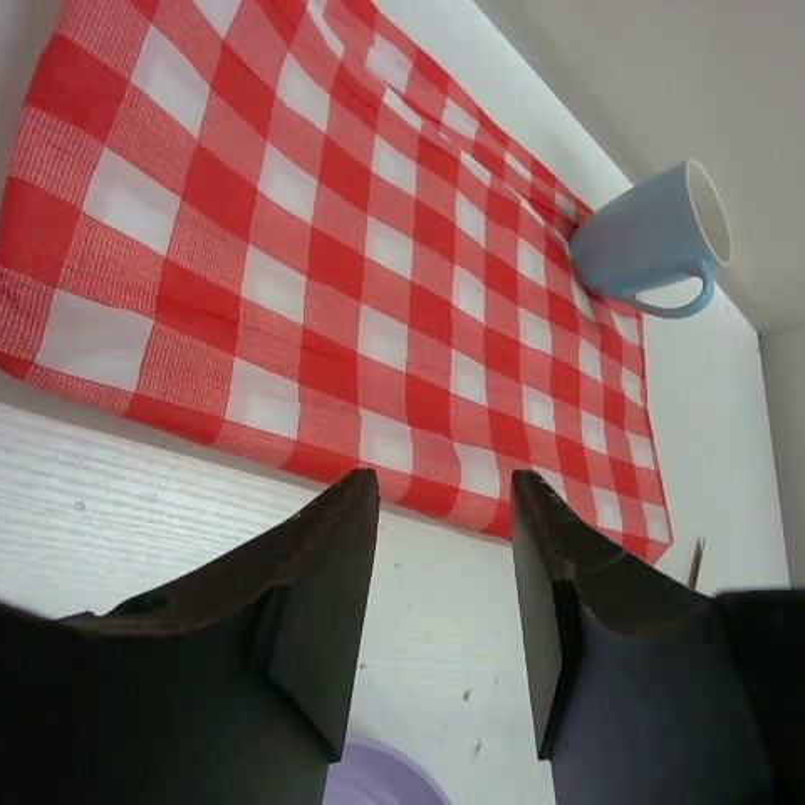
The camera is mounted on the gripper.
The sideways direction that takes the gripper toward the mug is right.
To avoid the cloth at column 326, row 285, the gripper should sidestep right.
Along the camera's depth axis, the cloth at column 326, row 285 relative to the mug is closer.
